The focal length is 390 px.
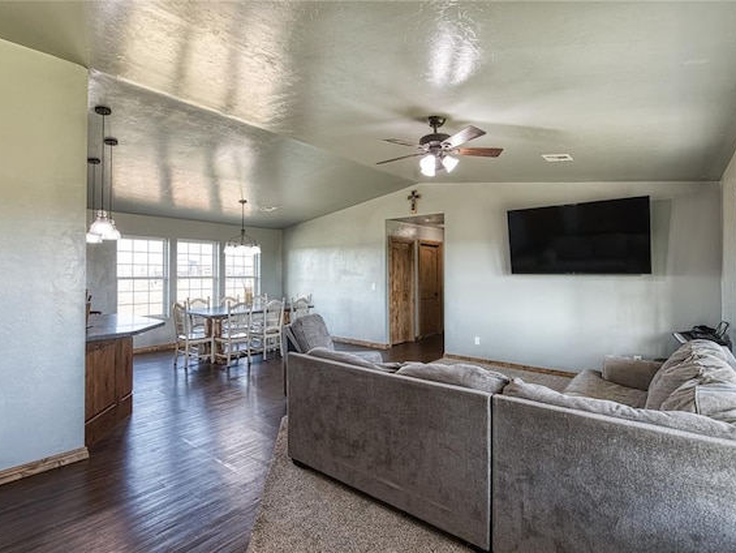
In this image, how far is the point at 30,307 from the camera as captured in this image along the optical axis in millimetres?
2629

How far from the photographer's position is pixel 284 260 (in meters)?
9.41

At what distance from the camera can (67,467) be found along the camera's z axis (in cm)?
273

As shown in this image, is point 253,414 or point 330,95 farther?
point 253,414

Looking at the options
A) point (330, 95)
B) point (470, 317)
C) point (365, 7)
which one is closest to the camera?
point (365, 7)

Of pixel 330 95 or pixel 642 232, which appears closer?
pixel 330 95

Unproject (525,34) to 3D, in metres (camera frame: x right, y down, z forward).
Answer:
(0.78, -1.20, 1.98)

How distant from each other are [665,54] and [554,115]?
940 mm

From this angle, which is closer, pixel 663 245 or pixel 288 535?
pixel 288 535

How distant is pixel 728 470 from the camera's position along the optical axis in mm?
1365

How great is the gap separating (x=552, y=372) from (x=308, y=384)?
4.17 m

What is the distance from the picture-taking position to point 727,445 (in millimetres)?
1381

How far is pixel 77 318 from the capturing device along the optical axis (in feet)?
9.33

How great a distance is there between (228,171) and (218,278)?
360 centimetres

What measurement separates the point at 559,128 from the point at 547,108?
1.51 feet

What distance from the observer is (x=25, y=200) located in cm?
261

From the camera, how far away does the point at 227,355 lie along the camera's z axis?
19.0 ft

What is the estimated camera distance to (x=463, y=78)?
2.51 m

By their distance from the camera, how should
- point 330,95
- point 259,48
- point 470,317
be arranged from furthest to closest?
point 470,317 > point 330,95 > point 259,48

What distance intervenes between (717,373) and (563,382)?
3.26 metres

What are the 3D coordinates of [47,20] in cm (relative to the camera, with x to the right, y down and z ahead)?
(-188, -150, 225)

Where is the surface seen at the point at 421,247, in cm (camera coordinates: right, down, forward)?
(115, -63, 856)

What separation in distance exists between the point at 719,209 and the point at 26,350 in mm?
6698
